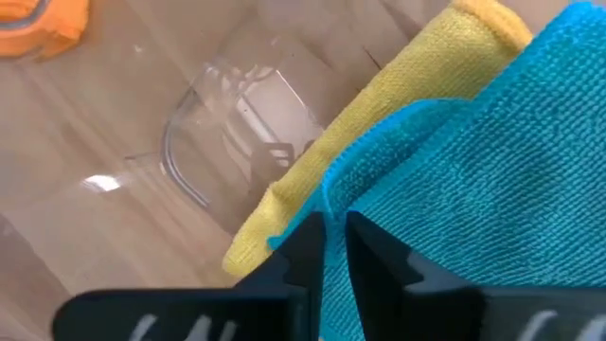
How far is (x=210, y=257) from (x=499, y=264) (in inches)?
5.04

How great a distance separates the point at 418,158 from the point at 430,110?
17 millimetres

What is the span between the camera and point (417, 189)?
10.3 cm

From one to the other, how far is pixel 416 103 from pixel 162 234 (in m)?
0.136

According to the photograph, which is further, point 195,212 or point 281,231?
point 195,212

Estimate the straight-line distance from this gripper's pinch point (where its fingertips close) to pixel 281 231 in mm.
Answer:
24

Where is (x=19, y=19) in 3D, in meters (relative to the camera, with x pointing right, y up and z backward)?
(-0.127, 0.067, -0.134)

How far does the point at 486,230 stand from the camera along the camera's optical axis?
105mm

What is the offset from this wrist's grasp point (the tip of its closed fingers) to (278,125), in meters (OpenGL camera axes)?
(-0.024, 0.039, -0.031)

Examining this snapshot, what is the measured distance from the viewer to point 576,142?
0.304 feet

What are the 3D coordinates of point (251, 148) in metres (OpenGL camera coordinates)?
(-0.026, 0.011, -0.144)

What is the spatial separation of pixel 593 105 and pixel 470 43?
40mm

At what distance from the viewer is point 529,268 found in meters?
0.104

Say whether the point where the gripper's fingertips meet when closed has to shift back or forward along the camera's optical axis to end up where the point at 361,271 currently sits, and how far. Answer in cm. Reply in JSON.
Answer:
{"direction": "back", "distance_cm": 2.4}

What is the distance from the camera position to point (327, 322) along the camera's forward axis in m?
0.111

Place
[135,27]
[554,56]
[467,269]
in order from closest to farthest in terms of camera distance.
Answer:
[554,56] < [467,269] < [135,27]

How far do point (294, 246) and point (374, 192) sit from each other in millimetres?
42

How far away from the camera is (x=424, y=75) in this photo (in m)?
0.107

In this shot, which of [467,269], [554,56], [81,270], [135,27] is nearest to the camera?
[554,56]

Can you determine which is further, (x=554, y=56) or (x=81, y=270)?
(x=81, y=270)

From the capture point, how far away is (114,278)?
0.544ft

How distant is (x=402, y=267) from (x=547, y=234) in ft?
0.229

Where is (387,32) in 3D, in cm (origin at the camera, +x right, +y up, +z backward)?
(3.4, 5.8, -12.7)

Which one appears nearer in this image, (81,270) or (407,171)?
(407,171)

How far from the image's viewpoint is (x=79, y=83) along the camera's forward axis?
0.148 metres

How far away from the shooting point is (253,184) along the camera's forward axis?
14.7 cm

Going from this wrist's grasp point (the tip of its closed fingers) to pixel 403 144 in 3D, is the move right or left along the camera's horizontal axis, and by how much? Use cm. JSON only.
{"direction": "right", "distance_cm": 2.2}
